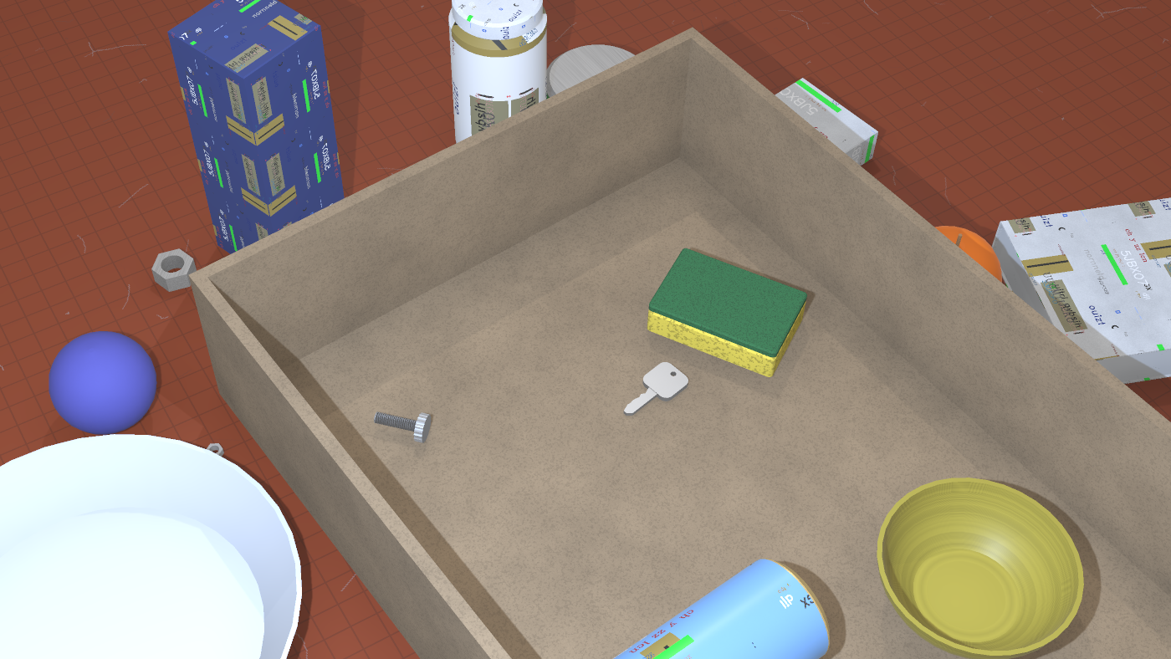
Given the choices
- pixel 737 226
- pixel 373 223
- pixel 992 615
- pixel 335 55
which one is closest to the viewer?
pixel 992 615

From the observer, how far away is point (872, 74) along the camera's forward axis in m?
1.262

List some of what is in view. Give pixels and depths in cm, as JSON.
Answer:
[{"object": "sponge", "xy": [726, 312], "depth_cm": 105.7}, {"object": "key", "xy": [659, 386], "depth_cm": 104.6}]

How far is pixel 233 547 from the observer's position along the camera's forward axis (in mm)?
963

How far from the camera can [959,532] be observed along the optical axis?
3.184ft

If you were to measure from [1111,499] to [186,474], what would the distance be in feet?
1.874

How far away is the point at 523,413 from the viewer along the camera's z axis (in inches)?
40.71

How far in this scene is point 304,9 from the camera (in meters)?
1.297

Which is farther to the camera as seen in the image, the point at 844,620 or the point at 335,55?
the point at 335,55

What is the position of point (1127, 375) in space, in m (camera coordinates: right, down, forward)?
(0.369, 0.031, 1.060)

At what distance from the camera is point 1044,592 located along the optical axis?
3.083 feet

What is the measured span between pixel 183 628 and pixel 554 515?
23.5 centimetres

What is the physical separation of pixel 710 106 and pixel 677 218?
8.7 centimetres

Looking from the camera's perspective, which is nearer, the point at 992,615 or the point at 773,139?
the point at 992,615

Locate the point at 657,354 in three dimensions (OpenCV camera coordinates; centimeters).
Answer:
(5.0, 1.7, 106.9)

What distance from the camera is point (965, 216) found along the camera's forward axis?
1.163m

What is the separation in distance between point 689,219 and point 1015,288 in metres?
0.239

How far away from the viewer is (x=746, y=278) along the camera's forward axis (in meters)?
1.077
